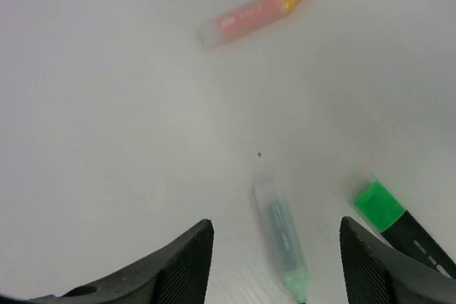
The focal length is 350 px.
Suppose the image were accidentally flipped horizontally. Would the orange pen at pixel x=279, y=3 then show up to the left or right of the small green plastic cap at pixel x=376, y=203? Right
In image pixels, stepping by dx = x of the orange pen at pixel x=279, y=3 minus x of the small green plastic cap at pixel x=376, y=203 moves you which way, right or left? Left
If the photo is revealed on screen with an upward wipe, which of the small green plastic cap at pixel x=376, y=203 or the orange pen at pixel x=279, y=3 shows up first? The small green plastic cap
